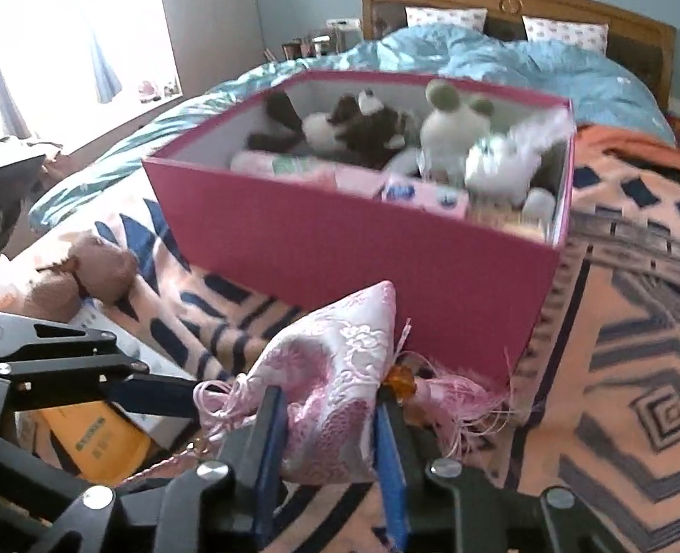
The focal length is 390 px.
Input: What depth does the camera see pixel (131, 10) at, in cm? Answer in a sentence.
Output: In camera coordinates, pixel (131, 10) has a depth of 171.1 centimeters.
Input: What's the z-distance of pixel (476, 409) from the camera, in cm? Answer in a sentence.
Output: Seen from the camera, pixel (476, 409) lies at a depth of 18.6 centimeters.
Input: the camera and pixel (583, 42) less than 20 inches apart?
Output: no
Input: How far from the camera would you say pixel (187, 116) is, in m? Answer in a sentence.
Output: Pixel (187, 116) lies at roughly 1.091 meters from the camera.
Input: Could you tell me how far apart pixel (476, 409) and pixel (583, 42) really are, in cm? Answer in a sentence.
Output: Measured point to point, pixel (476, 409) and pixel (583, 42) are 187.3 centimeters apart.
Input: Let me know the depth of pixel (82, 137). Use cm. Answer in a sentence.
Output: Looking through the camera, pixel (82, 137) is about 183.7 centimeters away.
